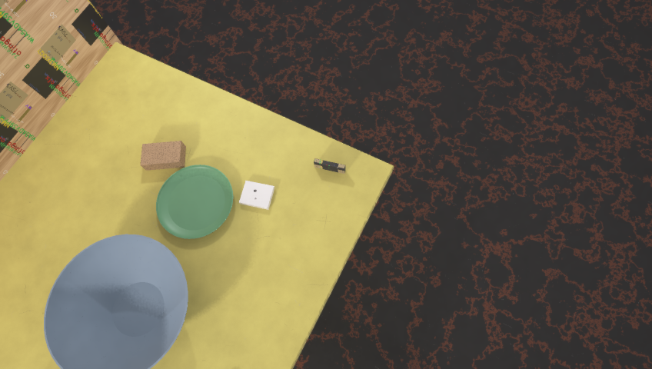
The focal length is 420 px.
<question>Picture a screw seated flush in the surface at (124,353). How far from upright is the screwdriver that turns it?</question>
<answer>about 41°</answer>
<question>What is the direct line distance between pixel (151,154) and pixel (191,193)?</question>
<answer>about 11.9 centimetres</answer>
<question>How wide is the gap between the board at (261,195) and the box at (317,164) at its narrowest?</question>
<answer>about 9.3 centimetres</answer>
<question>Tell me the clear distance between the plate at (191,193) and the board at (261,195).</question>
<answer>about 1.2 centimetres</answer>
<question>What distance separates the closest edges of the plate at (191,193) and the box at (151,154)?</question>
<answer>about 0.8 centimetres</answer>
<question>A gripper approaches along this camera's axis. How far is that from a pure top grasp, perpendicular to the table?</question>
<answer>about 21°</answer>
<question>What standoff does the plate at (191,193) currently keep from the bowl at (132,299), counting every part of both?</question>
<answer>about 5.7 centimetres</answer>
